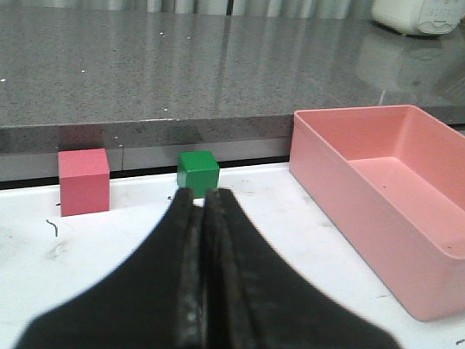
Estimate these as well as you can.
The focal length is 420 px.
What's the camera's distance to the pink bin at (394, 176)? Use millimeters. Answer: 708 millimeters or so.
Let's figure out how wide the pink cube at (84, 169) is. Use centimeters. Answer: 5.7 centimeters
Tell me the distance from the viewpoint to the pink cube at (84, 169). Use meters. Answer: It's 0.531 meters away.
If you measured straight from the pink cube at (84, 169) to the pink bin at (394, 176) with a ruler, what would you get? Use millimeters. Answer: Close to 499 millimeters.
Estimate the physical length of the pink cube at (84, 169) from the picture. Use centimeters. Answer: It comes to about 8.1 centimeters.
